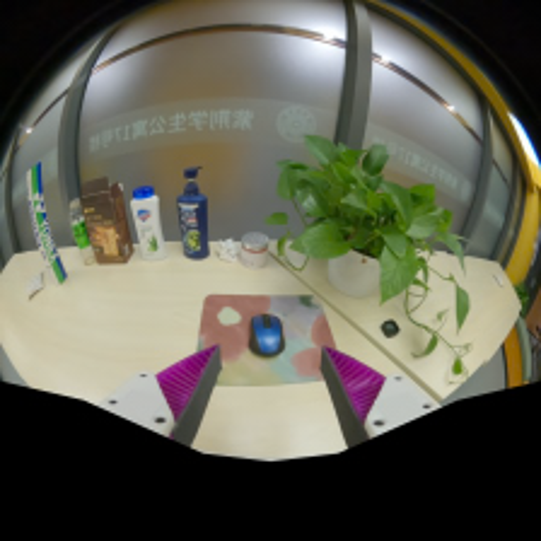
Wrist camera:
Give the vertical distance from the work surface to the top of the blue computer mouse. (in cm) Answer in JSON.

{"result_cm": 4}

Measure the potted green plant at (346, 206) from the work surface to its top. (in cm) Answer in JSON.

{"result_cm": 32}

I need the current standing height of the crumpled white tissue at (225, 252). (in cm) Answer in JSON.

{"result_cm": 3}

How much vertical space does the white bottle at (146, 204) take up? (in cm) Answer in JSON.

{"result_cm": 20}

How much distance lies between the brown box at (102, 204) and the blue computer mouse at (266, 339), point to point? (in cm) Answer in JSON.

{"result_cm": 50}

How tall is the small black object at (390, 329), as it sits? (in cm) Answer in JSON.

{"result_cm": 2}

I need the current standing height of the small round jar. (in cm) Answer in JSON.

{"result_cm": 7}

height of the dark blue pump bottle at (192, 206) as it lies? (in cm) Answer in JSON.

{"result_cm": 22}

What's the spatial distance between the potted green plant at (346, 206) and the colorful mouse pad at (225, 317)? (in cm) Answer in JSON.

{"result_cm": 30}

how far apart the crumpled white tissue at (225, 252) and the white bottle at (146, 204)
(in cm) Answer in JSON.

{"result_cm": 25}

